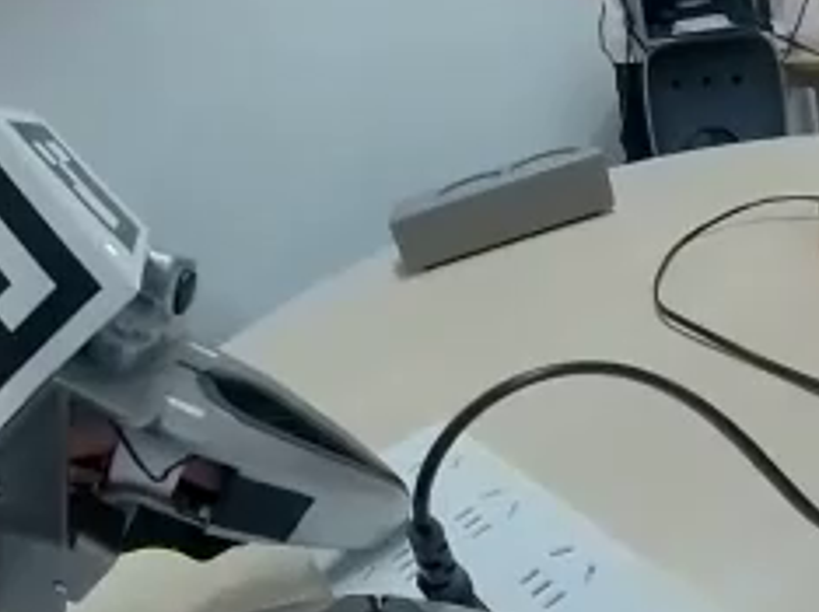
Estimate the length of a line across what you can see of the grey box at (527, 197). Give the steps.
Real span ≈ 22.2 cm
Opposite edges: (397, 240), (607, 172)
Span in the image = √((607 − 397)² + (240 − 172)²) = 221 px
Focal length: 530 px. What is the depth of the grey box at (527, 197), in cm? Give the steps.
Distance = focal length × real span ÷ span in the image = 530 × 22.2 ÷ 221 = 53.2 cm
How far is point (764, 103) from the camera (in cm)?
87.9
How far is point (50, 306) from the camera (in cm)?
11.0
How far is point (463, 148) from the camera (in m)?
1.53
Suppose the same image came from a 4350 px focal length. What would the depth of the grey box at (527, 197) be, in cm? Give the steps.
Distance = focal length × real span ÷ span in the image = 4350 × 22.2 ÷ 221 = 437.0 cm
